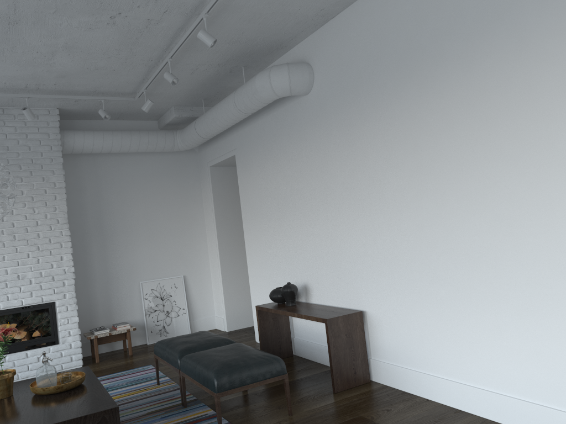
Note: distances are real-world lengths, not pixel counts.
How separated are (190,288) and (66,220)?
2110 mm

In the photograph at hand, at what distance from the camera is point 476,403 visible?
3321mm

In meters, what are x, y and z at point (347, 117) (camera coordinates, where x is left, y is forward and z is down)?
(-0.57, 4.31, -0.83)

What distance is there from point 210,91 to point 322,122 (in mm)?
2106

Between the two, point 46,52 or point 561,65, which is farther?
point 46,52

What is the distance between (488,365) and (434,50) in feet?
7.10

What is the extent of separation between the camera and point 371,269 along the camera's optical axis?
165 inches

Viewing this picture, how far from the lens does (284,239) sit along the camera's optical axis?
5.45 meters

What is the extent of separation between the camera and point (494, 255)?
3.12 metres

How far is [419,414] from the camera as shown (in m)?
3.46

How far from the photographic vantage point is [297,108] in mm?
5000

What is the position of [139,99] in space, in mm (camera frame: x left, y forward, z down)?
(1808, 6156, -1413)

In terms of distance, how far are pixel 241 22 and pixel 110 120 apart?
11.4ft

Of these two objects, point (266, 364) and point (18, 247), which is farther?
point (18, 247)

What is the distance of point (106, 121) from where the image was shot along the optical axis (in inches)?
274

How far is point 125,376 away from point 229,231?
2660 mm

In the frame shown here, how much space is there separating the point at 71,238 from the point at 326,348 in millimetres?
3846

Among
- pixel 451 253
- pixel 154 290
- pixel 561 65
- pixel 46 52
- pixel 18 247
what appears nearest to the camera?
pixel 561 65

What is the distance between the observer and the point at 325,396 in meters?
4.03

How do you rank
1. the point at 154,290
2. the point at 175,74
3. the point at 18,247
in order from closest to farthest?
1. the point at 175,74
2. the point at 18,247
3. the point at 154,290

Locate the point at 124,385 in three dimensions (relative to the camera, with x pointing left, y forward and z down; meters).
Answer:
(1.60, 4.96, 1.76)

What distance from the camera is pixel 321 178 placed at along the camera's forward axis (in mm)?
4724

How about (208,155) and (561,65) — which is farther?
(208,155)
